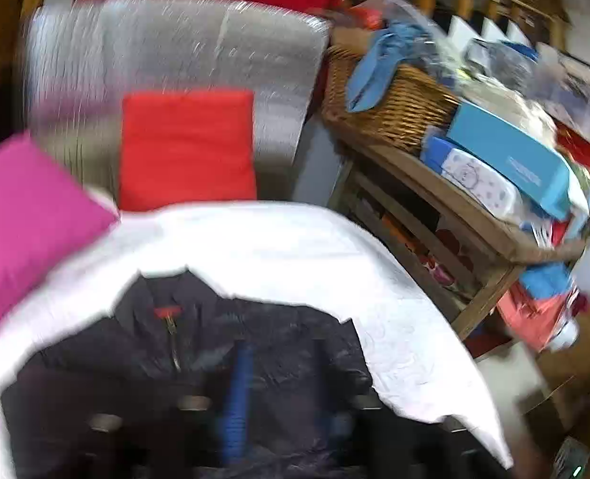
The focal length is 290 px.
distance the point at [498, 366] and the point at [74, 313]
Report lengths in centimeters. Return JSON.
Answer:
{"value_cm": 156.7}
What depth would a depth sensor at the camera report for the point at [42, 310]? Report lengths in centimeters. Return JSON.
Answer:
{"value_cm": 35.4}
Camera-wise, the point at [498, 366] or the point at [74, 313], which is closer? Return JSON.
Answer:
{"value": "point at [74, 313]"}
